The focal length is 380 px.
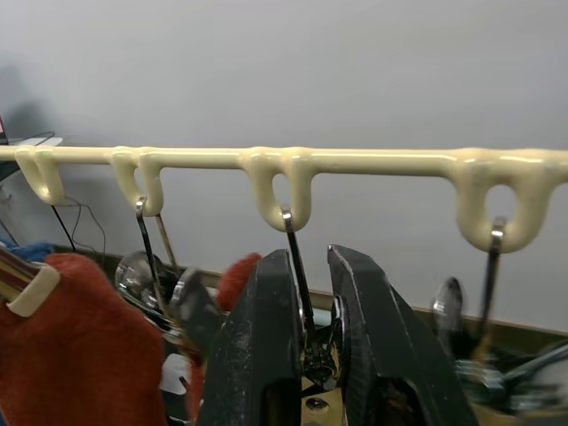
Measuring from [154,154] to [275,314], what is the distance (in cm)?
8.8

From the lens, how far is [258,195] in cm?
12.1

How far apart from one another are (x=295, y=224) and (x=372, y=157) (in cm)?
3.1

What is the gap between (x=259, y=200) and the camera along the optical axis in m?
0.122

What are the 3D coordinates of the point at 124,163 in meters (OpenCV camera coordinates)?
(-0.060, -0.018, 0.142)

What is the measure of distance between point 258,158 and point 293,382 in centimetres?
7.2

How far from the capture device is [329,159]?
0.113 m

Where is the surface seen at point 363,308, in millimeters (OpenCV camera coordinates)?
(15, 18, 72)

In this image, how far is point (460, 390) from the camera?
6.2cm

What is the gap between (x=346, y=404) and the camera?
7.3cm

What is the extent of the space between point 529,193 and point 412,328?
0.189 feet

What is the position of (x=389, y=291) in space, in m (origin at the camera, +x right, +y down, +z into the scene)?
(0.022, 0.016, 0.078)

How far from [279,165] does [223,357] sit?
0.064m

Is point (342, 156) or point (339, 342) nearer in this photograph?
point (339, 342)

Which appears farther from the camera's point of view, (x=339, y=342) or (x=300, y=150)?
(x=300, y=150)

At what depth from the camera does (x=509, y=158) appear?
0.102 meters

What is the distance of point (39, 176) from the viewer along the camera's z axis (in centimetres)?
15.7

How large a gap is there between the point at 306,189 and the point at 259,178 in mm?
15

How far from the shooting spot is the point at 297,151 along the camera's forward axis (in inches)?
4.52

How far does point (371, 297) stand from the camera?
0.075 metres
